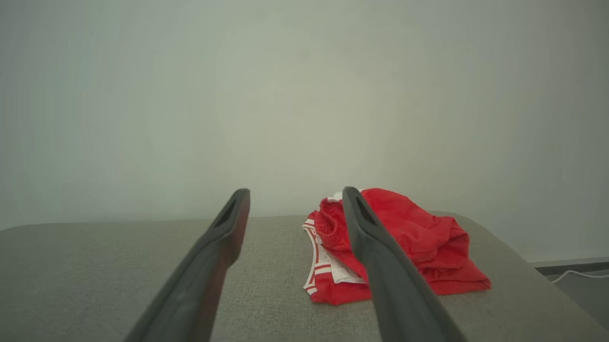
The camera depth at pixel <328, 110> is 49.7 centimeters.
The distance between the camera and pixel <543, 77> comes out to 46.3 centimeters.
The camera is separated from pixel <325, 29> by 45.0 centimeters.
The distance between the camera and pixel <112, 296> comes out to 26.1 centimeters.
The z-distance from the camera to pixel <391, 166> is 53.4 centimeters.
Along the optical axis, pixel <348, 129> lies beyond pixel <473, 314> by 27.0 centimeters.
The direct distance between pixel <543, 77> and pixel <325, 29> works out to 46.4 centimeters.
